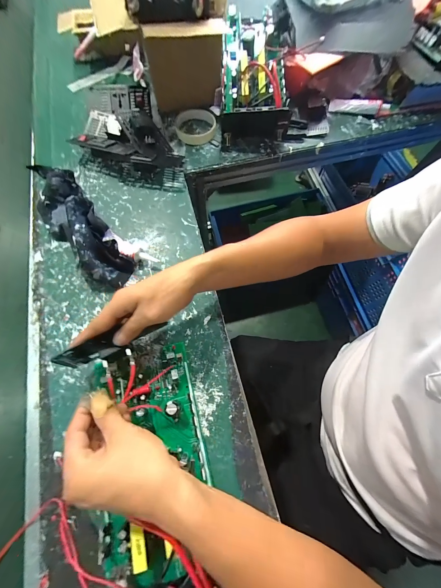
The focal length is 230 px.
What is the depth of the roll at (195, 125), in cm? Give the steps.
Edge pixels: (174, 126), (216, 126)
True size ≈ 8.9 cm
Size in the image = 216 - 174 = 42 px
Distance = focal length · true size / size in the image = 230 · 8.9 / 42 = 48.7 cm
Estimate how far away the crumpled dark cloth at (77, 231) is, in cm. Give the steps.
Edge pixels: (34, 165), (120, 288)
True size ≈ 24.8 cm
Size in the image = √((120 - 34)² + (288 - 165)²) = 150 px
Distance = focal length · true size / size in the image = 230 · 24.8 / 150 = 38.0 cm
